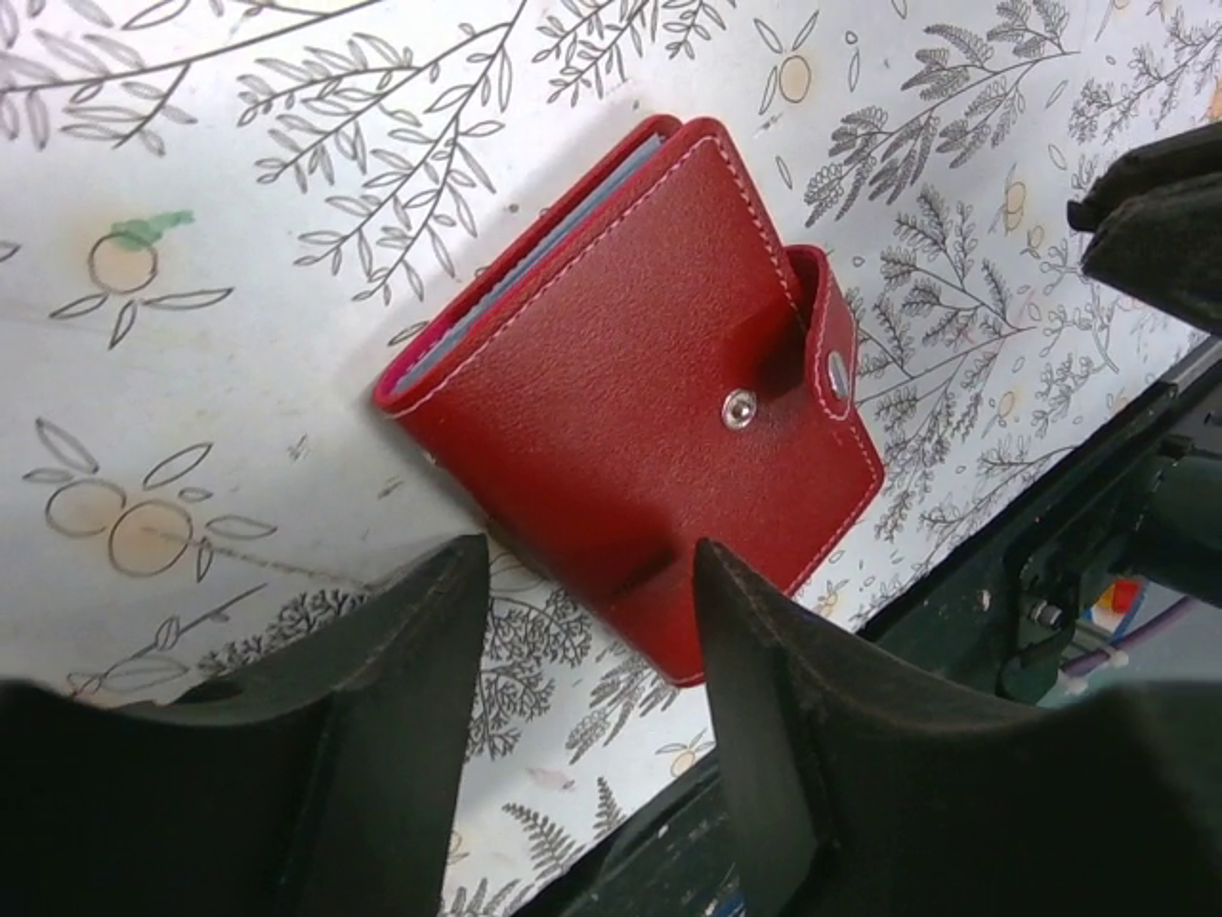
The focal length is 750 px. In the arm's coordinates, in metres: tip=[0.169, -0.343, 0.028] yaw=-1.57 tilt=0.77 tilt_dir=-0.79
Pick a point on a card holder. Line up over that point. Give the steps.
Card holder: pixel (634, 390)
Where the gripper would land: (587, 556)
Error right in the image ≈ 0.007 m
Error up in the image ≈ 0.034 m
Image right, in the arm's axes = (cos(yaw), sin(yaw)) = (cos(-1.57), sin(-1.57)) = (0.001, -1.000)
Image up, in the arm's axes = (-sin(yaw), cos(yaw)) = (1.000, 0.001)
Move = error right × image right + error up × image up = 0.007 × (0.001, -1.000) + 0.034 × (1.000, 0.001) = (0.034, -0.007) m
Target = tip + move = (0.169, -0.343) + (0.034, -0.007) = (0.203, -0.350) m
Length of the move = √(0.034² + (-0.007)²) = 0.035 m
Lined up already (within 0.02 m)? 0.035 ≥ 0.02, so no
